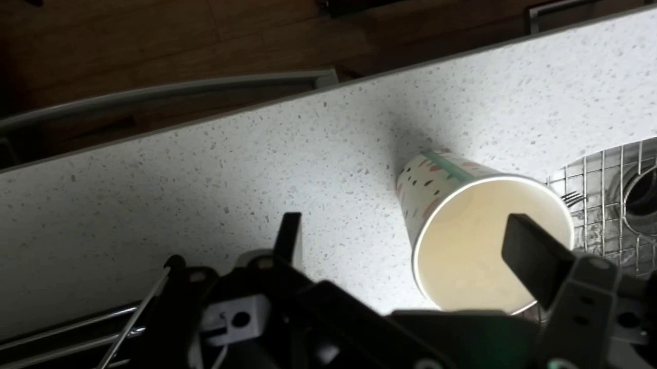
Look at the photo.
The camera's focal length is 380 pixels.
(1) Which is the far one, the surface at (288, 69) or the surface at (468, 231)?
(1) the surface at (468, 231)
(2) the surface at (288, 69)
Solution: 2
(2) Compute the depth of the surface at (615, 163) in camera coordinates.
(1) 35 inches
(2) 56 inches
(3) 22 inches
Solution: 3
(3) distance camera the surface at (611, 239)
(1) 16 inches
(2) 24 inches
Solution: 2
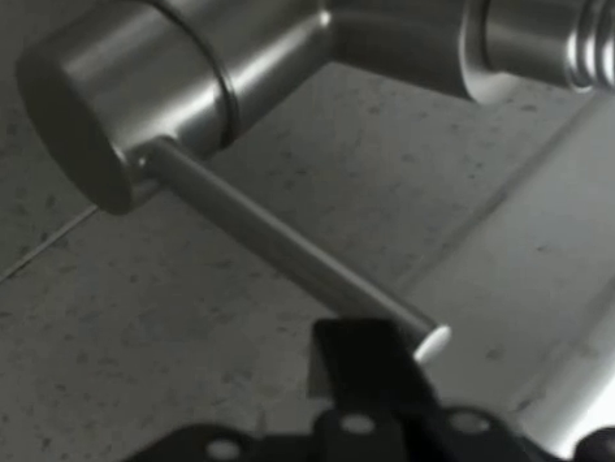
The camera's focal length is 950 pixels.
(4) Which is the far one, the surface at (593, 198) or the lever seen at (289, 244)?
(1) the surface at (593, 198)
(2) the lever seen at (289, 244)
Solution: 1
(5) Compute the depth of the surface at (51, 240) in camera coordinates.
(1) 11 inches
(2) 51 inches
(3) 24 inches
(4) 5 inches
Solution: 1
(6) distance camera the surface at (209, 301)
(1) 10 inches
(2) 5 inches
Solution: 1
